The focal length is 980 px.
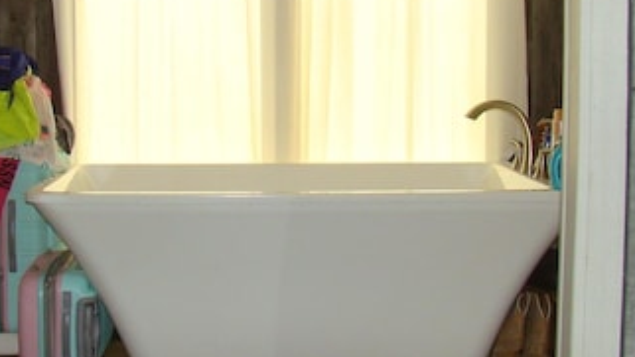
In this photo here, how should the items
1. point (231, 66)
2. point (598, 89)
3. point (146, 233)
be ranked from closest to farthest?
point (598, 89), point (146, 233), point (231, 66)

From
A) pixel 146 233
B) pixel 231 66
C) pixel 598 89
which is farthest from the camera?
pixel 231 66

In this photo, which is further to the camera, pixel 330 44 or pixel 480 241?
pixel 330 44

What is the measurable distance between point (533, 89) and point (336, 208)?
148 centimetres

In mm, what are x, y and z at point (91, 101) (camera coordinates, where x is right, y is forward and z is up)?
(-909, 3910, 309)

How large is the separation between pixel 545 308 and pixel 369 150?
1.08 metres

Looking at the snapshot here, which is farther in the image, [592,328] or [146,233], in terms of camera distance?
[146,233]

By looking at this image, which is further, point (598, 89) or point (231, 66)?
point (231, 66)

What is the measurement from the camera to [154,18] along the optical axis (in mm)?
3899

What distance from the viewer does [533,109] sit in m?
4.09

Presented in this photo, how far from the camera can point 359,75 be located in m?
3.99

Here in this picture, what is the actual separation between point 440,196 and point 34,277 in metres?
1.32

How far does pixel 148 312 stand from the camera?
9.91 ft

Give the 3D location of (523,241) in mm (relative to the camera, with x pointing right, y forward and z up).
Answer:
(617, 3005, -188)

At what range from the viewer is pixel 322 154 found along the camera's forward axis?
4015mm

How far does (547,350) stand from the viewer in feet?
10.5

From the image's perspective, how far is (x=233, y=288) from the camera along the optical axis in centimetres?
301

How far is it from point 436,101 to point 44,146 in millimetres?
1564

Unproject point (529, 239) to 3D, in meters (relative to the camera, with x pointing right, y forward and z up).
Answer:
(0.63, 3.00, -0.18)

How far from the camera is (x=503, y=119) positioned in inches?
159

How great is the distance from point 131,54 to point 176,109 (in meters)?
0.29

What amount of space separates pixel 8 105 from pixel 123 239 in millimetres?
815

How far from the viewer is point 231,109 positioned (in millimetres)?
3967
